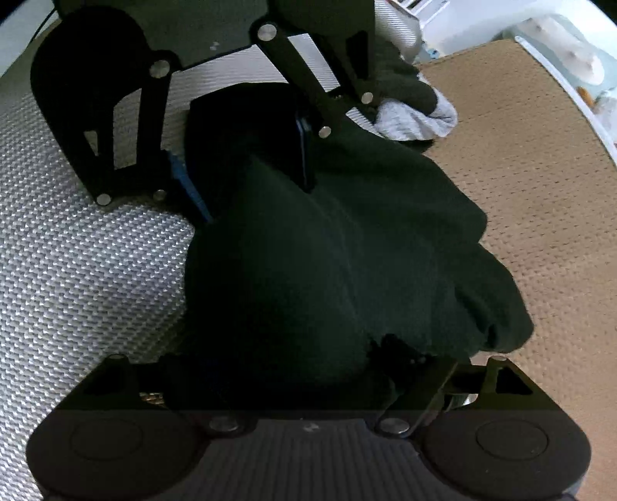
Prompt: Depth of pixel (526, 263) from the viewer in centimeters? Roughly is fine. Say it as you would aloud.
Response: thirty-nine centimetres

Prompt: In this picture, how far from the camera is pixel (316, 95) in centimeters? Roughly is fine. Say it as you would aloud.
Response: fifteen centimetres

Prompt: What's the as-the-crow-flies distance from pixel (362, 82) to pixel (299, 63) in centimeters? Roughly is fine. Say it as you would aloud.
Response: six centimetres

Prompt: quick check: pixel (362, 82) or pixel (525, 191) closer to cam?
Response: pixel (362, 82)

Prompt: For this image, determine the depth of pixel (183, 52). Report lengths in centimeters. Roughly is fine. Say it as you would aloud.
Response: nine centimetres

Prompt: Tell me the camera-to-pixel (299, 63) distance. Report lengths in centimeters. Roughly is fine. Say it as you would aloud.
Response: twelve centimetres

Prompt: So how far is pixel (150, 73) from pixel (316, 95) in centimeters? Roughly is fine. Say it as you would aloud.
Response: nine centimetres

